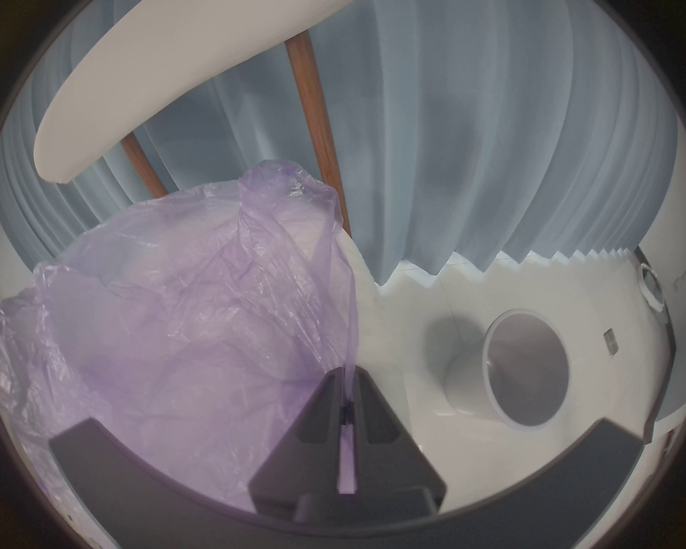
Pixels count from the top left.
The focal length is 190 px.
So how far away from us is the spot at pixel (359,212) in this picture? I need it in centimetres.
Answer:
42.4 centimetres.
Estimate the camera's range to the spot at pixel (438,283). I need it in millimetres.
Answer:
605 millimetres.
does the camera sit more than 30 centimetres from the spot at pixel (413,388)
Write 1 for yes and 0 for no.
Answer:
1
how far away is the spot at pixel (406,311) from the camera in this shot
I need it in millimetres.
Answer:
562 millimetres.
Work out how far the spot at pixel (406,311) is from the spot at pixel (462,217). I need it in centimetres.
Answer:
31.9 centimetres.
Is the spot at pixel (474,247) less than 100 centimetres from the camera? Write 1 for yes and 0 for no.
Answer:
1
